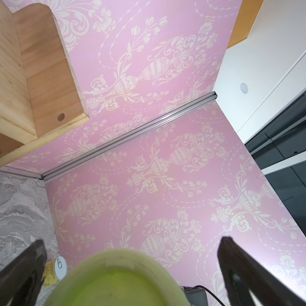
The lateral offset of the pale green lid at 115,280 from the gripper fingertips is 0.9 centimetres left.
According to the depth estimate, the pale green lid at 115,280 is 8.5 centimetres from the camera.
